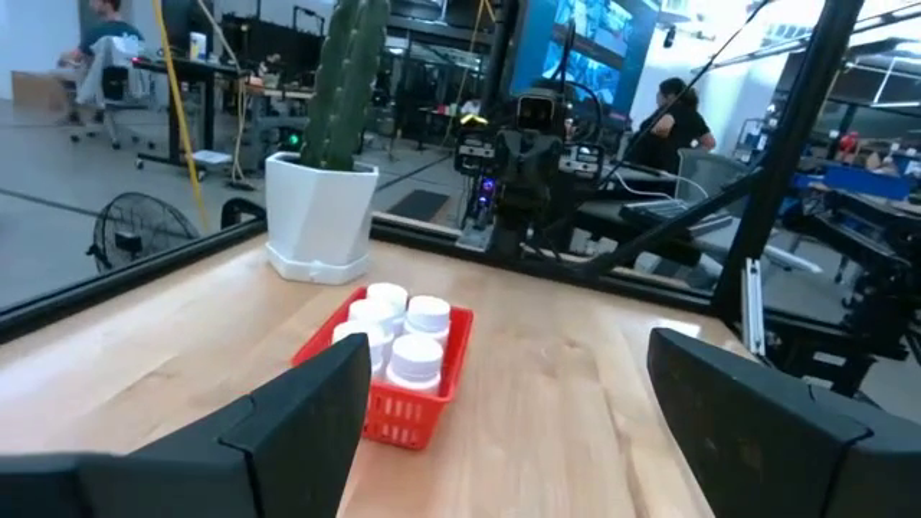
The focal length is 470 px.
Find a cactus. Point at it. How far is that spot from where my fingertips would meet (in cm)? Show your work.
Where the fingertips would meet: pixel (507, 345), depth ≈ 11.0 cm
Cactus: pixel (350, 55), depth ≈ 51.9 cm
Forward = object depth - fingertip depth = 51.9 - 11.0 = 40.9 cm
Right of the fingertips ≈ -13.8 cm
Down from the fingertips ≈ -25.2 cm
Total distance = √(forward² + right² + down²) = √(40.9² + (-13.8)² + (-25.2)²) = 50.0 cm
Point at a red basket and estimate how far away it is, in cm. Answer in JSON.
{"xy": [405, 410], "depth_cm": 31.9}
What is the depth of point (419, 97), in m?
5.226
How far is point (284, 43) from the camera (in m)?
4.307
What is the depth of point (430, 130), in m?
5.332
